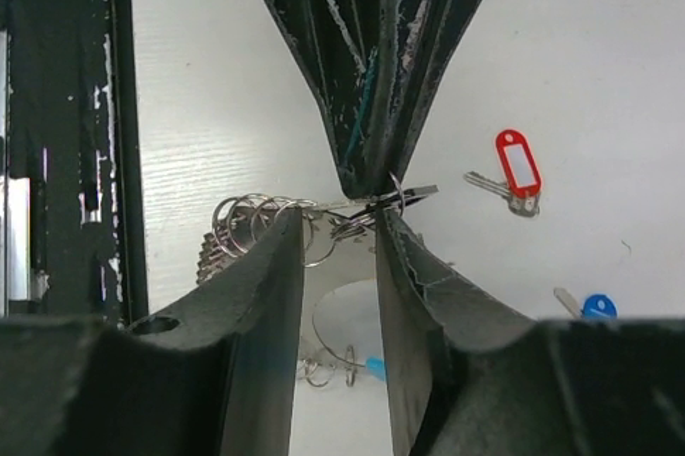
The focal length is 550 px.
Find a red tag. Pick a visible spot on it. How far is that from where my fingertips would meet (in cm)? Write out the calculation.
Where the fingertips would meet: pixel (340, 219), depth ≈ 14.9 cm
Red tag: pixel (521, 172), depth ≈ 36.5 cm
Forward = object depth - fingertip depth = 36.5 - 14.9 = 21.6 cm
Right of the fingertips ≈ 11.8 cm
Down from the fingertips ≈ -0.6 cm
Straight-line distance = √(forward² + right² + down²) = √(21.6² + 11.8² + (-0.6)²) = 24.6 cm
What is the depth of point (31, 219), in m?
0.312
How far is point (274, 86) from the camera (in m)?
0.360
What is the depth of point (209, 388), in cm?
5.0
